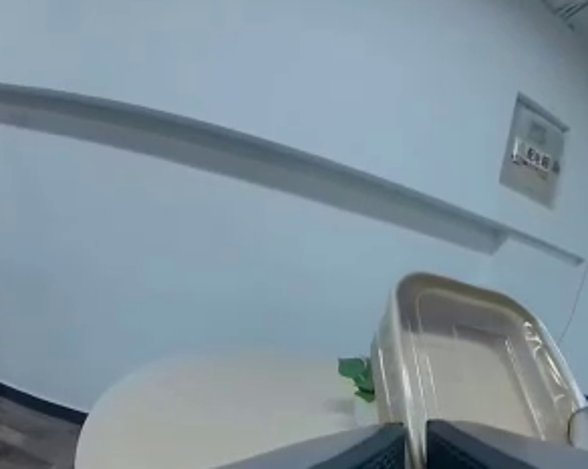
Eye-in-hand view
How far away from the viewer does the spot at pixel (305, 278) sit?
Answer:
1348 mm
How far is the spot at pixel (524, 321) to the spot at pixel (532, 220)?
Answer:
1564 mm
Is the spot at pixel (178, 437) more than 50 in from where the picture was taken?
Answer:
No
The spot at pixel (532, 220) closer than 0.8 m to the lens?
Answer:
No
